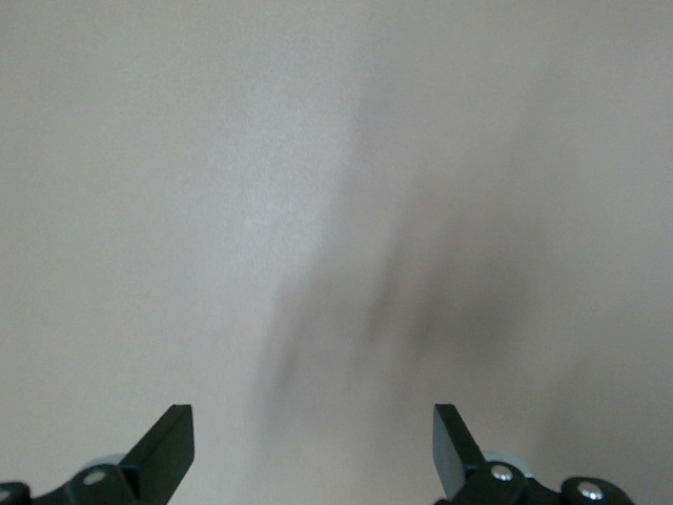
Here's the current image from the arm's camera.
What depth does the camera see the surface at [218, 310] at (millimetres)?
242 millimetres
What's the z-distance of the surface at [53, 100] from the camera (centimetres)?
23.6 centimetres
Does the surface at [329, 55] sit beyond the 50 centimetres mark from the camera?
no
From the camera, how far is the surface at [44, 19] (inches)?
9.2 inches
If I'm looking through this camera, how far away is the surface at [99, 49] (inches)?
9.2 inches
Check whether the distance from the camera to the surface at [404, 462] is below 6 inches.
no
